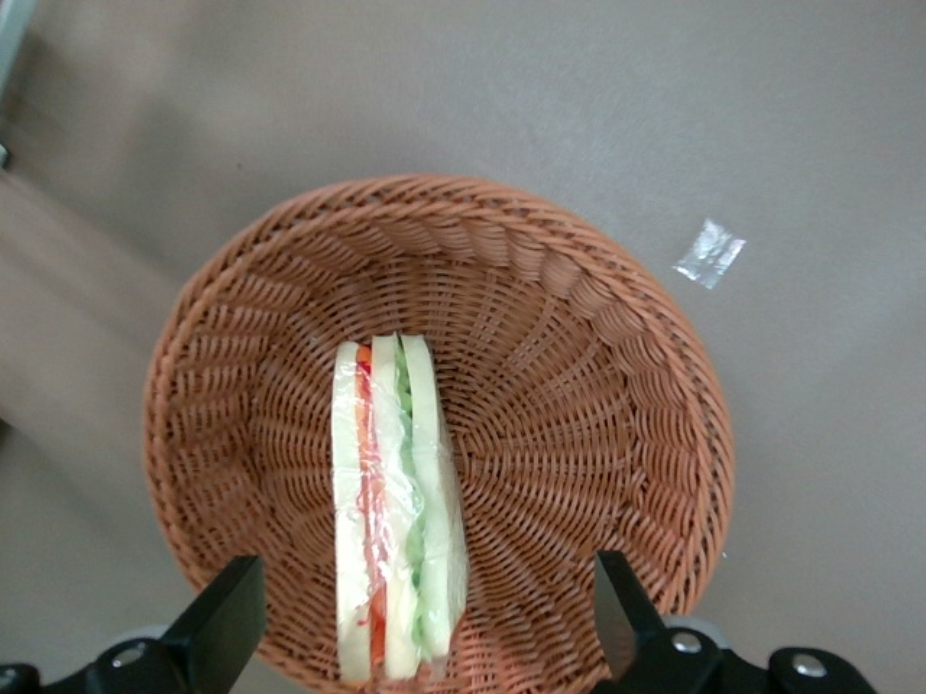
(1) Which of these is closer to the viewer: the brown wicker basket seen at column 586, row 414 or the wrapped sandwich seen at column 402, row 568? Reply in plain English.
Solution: The wrapped sandwich is the nearer one.
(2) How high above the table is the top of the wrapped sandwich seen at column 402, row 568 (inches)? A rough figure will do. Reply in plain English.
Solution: It reaches 5 in.
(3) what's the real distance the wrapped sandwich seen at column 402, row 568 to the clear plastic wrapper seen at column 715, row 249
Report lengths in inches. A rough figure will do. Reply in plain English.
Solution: That's roughly 9 in.
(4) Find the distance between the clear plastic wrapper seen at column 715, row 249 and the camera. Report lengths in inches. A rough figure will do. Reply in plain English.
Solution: Roughly 11 in from the viewpoint.
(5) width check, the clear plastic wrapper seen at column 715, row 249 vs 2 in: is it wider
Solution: no
